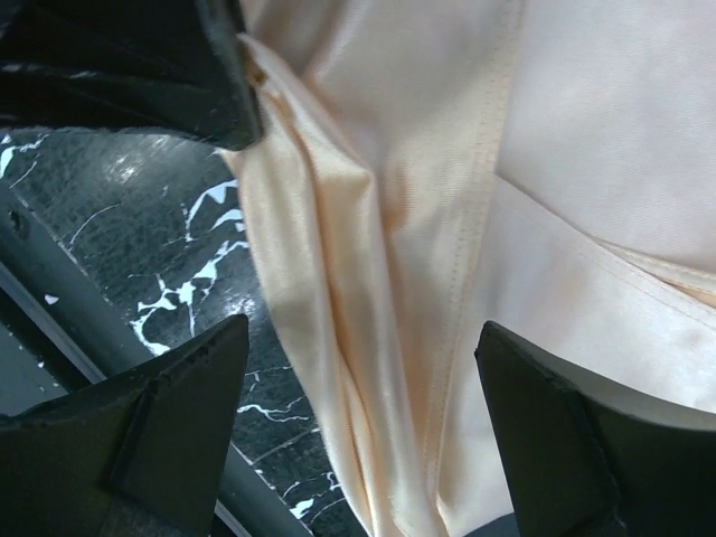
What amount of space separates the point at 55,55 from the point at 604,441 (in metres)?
0.120

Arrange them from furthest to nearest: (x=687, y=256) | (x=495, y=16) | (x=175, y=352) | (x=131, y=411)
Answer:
1. (x=687, y=256)
2. (x=495, y=16)
3. (x=175, y=352)
4. (x=131, y=411)

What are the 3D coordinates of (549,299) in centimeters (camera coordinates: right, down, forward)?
(7.5, 1.0, 17.4)

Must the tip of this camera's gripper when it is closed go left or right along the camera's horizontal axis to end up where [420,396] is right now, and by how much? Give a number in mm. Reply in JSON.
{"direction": "right", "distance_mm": 26}

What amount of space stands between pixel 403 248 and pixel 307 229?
0.038 meters

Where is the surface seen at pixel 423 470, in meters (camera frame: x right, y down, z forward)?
(0.025, 0.081, 0.180)

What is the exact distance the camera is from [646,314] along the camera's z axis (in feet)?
0.573

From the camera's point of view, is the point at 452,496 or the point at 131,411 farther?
the point at 452,496

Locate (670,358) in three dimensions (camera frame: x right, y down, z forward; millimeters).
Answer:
(127, 35, 179)

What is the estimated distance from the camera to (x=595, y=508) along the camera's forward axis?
73 mm

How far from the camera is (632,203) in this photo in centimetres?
16.2

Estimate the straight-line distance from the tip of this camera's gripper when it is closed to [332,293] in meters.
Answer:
0.020

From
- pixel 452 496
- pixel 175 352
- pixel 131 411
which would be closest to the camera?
pixel 131 411

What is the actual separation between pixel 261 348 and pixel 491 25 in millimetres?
149

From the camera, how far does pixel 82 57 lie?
85 millimetres

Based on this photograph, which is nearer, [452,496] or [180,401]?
[180,401]

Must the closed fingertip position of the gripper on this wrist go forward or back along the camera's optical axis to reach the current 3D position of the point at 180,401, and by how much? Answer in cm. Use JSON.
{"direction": "back", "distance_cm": 5.2}

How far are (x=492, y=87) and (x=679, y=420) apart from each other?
122 millimetres

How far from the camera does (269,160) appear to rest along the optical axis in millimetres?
151

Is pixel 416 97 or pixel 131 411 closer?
pixel 131 411

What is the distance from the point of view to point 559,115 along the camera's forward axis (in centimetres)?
15.5

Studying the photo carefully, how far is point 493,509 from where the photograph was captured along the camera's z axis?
0.196 metres

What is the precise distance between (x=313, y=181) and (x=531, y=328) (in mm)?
104

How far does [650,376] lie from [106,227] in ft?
0.755

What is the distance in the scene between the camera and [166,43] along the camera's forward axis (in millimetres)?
87

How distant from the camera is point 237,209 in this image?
0.168m

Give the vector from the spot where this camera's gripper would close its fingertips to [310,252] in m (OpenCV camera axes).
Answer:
(-0.017, -0.027, 0.008)
